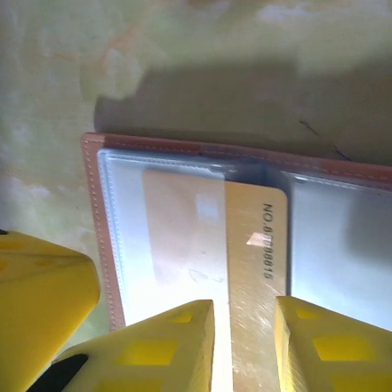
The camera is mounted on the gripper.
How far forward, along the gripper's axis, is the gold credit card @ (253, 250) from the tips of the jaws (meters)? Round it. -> approximately 0.02 meters
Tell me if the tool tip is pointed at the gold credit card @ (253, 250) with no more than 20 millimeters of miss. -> yes
